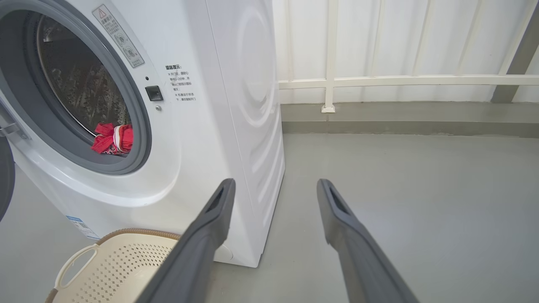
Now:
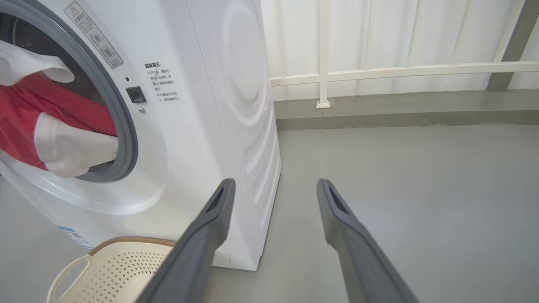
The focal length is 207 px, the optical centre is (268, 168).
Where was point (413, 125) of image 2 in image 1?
[417, 133]
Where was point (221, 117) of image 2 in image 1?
[232, 117]
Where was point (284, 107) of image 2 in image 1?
[290, 110]
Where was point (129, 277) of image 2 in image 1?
[133, 269]
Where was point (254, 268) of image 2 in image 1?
[255, 265]
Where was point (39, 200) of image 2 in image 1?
[50, 189]
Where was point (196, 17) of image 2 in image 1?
[215, 23]
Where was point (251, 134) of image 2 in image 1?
[258, 135]
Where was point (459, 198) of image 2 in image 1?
[459, 207]
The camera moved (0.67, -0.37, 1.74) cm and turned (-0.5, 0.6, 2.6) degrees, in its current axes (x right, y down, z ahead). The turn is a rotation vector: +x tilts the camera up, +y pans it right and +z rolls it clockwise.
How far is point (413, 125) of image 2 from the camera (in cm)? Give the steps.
Same point in image 1: (417, 133)
Lens distortion: small
Corrected for the turn = (417, 133) rotated by (0.5, -0.6, -2.6) degrees = (412, 125)
Disparity in x = 412 - 413 = -1 px, too small to triangulate
Depth by eye ≈ 100.0 cm
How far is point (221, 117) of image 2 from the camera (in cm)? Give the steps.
Same point in image 1: (232, 117)
Lens distortion: small
Corrected for the turn = (232, 117) rotated by (0.5, -0.6, -2.6) degrees = (227, 117)
Disparity in x = 227 - 221 = 6 px, too small to triangulate
Depth by eye ≈ 32.7 cm
